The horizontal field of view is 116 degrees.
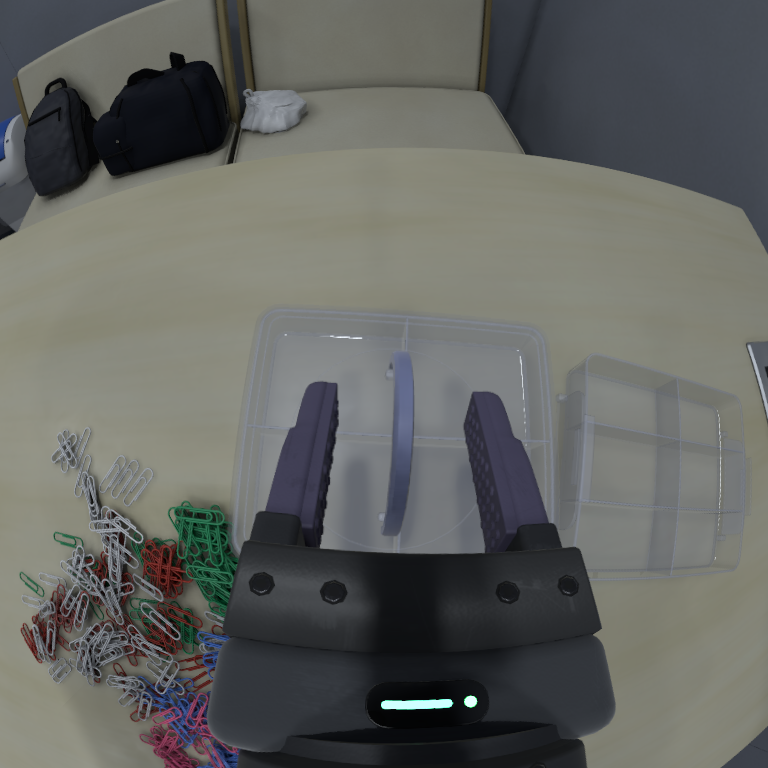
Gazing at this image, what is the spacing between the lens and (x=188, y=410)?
194mm

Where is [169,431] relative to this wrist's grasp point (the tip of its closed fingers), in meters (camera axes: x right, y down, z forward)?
(-0.128, 0.020, 0.060)

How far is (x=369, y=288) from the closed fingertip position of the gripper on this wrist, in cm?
11.4

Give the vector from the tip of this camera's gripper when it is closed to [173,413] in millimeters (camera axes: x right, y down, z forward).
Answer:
(-127, 10, 63)

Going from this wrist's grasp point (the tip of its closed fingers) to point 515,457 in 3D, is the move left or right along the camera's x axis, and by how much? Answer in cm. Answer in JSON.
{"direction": "right", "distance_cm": 3.0}

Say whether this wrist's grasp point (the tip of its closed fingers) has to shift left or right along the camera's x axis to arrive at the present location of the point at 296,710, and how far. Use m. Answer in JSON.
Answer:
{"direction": "left", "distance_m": 0.020}

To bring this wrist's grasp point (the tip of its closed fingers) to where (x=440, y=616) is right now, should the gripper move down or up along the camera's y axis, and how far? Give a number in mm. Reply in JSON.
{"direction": "down", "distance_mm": 33}

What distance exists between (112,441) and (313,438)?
6.60 inches

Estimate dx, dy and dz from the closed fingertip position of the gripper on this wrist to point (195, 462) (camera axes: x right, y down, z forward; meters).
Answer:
(-0.109, 0.035, 0.056)

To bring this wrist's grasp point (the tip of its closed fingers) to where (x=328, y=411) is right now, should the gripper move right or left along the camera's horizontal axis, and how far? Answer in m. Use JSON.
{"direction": "left", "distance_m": 0.023}

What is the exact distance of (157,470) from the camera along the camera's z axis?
18.3 cm

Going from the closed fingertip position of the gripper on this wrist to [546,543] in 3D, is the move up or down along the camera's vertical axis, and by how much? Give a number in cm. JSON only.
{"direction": "down", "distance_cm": 3.0}

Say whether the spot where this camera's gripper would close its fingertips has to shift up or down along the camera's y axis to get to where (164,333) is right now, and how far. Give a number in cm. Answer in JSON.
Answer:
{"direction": "up", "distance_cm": 3.9}

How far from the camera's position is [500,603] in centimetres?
5.8

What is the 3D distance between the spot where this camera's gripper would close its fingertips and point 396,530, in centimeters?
4.7

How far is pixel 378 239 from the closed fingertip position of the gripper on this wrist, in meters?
0.15

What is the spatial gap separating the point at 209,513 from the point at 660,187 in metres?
0.48

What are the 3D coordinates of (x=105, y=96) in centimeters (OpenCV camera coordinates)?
(-67.1, -69.2, 54.4)

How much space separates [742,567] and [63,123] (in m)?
1.28

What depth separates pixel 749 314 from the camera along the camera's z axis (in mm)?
245
